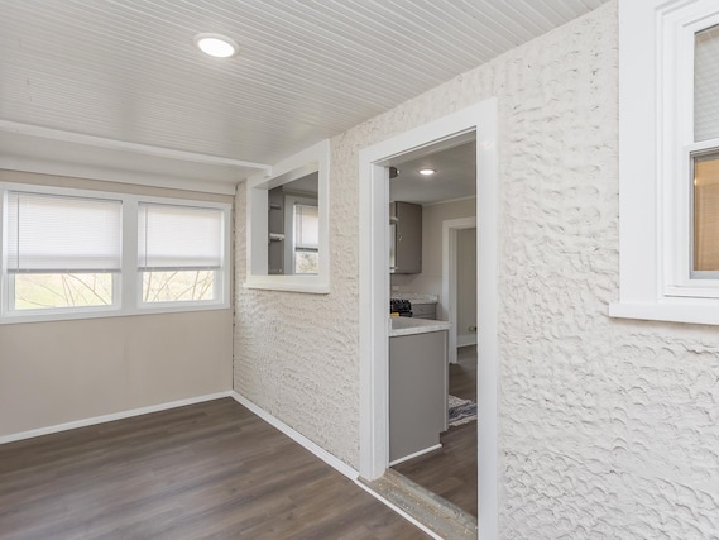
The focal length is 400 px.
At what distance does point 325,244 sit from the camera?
2.95 metres

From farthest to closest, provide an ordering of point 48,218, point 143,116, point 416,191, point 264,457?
point 416,191 → point 48,218 → point 264,457 → point 143,116

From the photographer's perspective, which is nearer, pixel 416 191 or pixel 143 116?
pixel 143 116

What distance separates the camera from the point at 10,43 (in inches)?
66.9

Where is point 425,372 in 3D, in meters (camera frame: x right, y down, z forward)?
(0.50, 0.77, 2.98)

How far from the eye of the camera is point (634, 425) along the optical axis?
1.34 m

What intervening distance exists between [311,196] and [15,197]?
2.70 meters

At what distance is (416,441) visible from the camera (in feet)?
9.59

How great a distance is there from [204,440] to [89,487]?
828mm

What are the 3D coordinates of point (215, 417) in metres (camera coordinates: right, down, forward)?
(-1.36, 1.40, 3.83)

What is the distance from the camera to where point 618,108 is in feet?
4.51

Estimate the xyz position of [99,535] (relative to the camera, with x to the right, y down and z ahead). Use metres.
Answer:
(-1.37, 1.40, 2.16)

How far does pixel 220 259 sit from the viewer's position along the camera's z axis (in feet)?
14.7

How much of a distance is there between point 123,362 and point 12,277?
1136mm

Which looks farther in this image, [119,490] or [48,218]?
[48,218]

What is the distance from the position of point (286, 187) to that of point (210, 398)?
2.46 metres

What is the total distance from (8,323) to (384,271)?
3199mm

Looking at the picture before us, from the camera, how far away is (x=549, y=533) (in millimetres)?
1582

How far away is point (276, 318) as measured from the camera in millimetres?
3638

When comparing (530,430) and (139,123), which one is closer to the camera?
(530,430)

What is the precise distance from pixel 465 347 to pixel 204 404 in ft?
14.3

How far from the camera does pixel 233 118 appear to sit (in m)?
2.54

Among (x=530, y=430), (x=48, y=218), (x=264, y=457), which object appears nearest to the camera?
(x=530, y=430)
